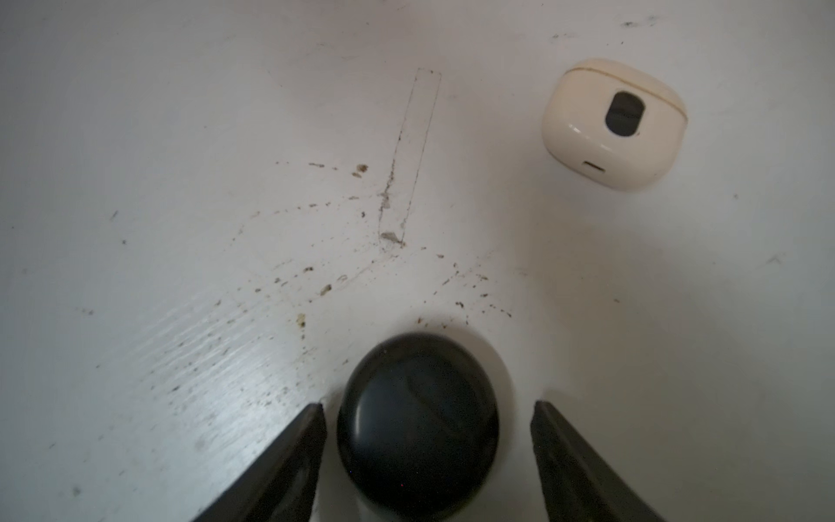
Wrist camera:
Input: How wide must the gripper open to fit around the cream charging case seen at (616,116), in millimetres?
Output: Maybe 52 mm.
